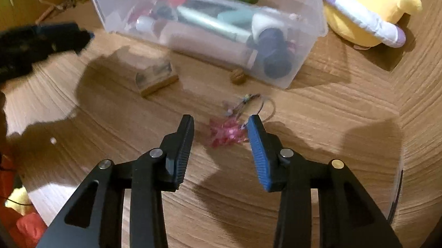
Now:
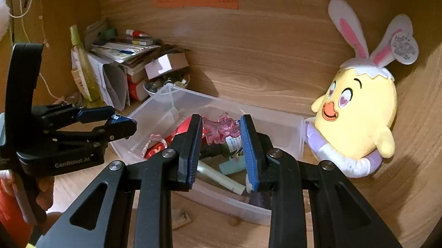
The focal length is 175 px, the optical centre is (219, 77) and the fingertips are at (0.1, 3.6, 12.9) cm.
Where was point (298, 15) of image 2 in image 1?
out of view
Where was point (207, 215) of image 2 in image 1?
[201, 71]
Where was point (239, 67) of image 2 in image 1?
out of view
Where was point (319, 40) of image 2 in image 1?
out of view
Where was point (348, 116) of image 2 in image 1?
out of view
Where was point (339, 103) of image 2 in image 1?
out of view
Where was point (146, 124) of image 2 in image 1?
out of view
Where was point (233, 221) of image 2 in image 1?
[236, 77]
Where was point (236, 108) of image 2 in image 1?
out of view
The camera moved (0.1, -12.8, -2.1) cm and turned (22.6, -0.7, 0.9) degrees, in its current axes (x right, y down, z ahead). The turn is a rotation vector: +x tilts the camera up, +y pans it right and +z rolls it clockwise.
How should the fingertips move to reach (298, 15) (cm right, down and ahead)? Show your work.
Same point in image 1: out of view, so can't triangulate
Estimated depth ≈ 27.7 cm
Right of the camera ≈ 14.2 cm
Down from the camera ≈ -11.3 cm
Offset = (right, down, depth) − fingertips = (14.2, -11.3, 27.7) − (0.1, 3.6, 12.9) = (14.1, -14.9, 14.8) cm
Is that point where the fingertips would close? no
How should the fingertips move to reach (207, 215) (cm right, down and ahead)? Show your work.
Same point in image 1: (201, 71)
Lens distortion: too large to triangulate
Estimated depth ≈ 18.3 cm
Right of the camera ≈ -1.6 cm
Down from the camera ≈ 18.9 cm
Offset = (right, down, depth) − fingertips = (-1.6, 18.9, 18.3) − (0.1, 3.6, 12.9) = (-1.7, 15.3, 5.4) cm
Is that point where the fingertips would close? no
